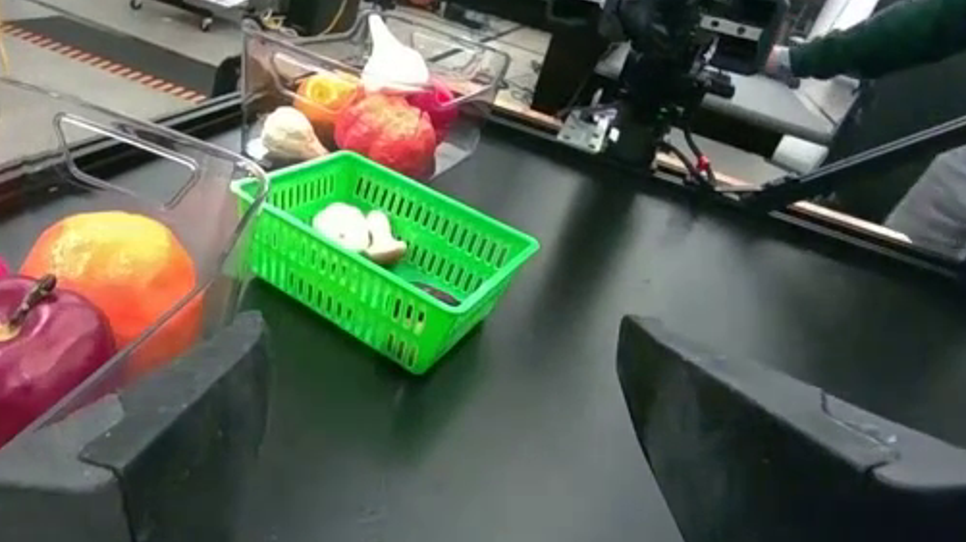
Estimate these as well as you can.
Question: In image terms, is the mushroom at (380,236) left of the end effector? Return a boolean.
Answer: true

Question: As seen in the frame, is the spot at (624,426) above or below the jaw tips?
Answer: below

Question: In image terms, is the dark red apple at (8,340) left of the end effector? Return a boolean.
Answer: true

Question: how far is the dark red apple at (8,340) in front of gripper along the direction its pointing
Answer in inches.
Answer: 2.6 inches

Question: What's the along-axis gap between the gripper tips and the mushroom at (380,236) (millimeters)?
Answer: 290 millimeters

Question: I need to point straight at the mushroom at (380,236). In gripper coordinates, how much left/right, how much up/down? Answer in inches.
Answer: 0.8 inches left, 3.5 inches down

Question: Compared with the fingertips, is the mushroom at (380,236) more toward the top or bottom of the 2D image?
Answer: top

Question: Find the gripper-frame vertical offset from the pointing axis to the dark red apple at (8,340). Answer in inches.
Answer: 1.5 inches down

